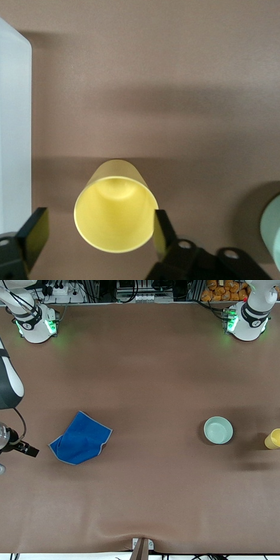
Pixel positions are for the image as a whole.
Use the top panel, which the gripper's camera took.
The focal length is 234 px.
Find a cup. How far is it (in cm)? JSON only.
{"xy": [114, 214], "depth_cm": 27.3}
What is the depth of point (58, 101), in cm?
27.1
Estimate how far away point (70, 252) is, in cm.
31.4
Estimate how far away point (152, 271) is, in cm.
8.6
